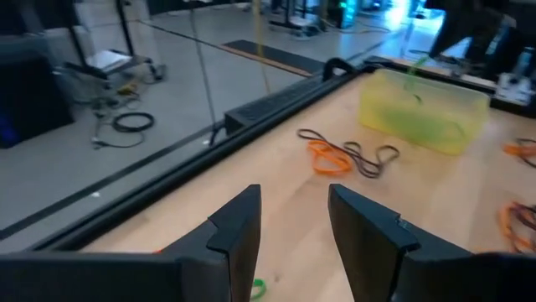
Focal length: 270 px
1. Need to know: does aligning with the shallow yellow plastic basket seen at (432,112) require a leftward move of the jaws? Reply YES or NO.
NO
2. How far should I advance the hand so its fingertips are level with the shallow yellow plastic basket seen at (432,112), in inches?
Approx. 12 inches
